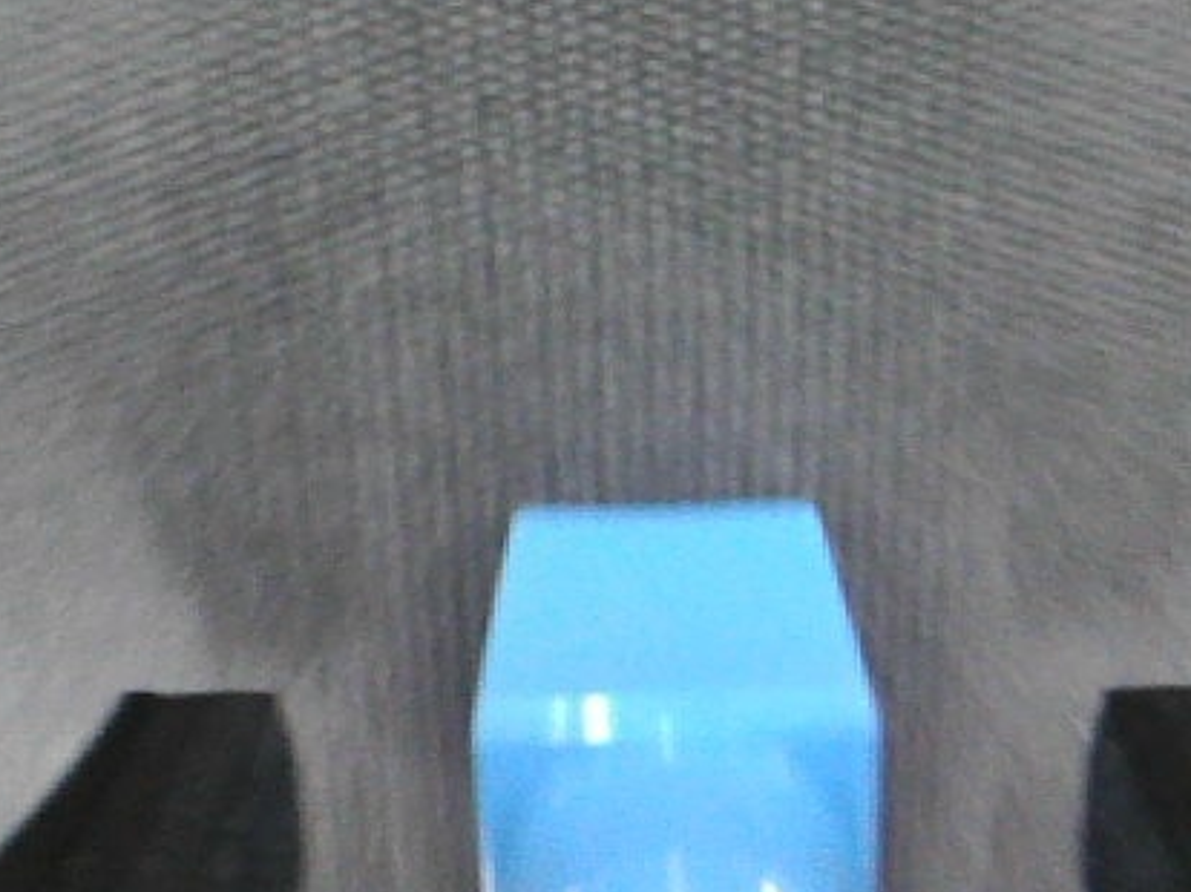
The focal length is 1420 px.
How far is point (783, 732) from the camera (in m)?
0.104
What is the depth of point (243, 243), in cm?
13.3
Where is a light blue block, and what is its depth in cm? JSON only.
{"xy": [674, 720], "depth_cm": 10.2}
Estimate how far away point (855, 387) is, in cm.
13.9
